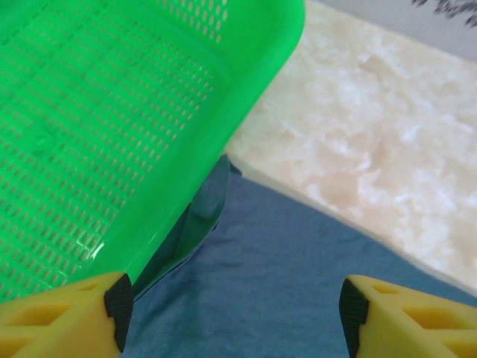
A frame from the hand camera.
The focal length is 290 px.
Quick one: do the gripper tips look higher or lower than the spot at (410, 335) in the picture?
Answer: higher
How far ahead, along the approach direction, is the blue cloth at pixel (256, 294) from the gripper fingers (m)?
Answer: 0.100
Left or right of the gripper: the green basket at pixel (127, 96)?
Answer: left
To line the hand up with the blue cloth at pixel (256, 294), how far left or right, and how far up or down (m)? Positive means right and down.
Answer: 0.016, 0.110
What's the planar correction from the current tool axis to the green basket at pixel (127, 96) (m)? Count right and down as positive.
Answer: -0.094, -0.027
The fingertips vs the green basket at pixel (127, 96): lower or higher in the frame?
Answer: lower
